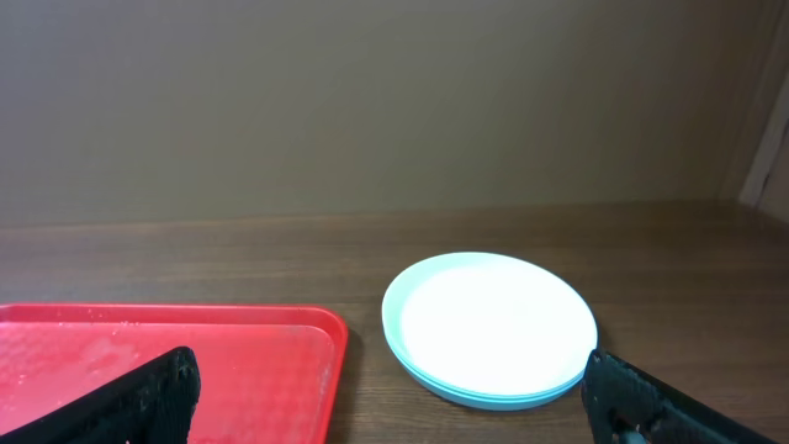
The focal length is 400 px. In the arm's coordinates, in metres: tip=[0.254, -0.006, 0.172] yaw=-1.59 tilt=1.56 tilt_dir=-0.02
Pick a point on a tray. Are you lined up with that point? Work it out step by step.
Tray: pixel (269, 349)
Going straight down, the gripper lands: below the picture
Error right in the picture ≈ -0.119 m
Error up in the picture ≈ 0.206 m
Picture right, in the arm's axes = (cos(yaw), sin(yaw)) = (cos(-1.59), sin(-1.59)) = (-0.019, -1.000)
Picture up, in the arm's axes = (-sin(yaw), cos(yaw)) = (1.000, -0.019)
Move = error right × picture right + error up × picture up = -0.119 × (-0.019, -1.000) + 0.206 × (1.000, -0.019) = (0.208, 0.115) m
New position = tip + move = (0.254, -0.006) + (0.208, 0.115) = (0.462, 0.109) m
Distance to move = √(0.208² + 0.115²) = 0.238 m
Lined up (within 0.02 m)? 0.238 ≥ 0.02, so no
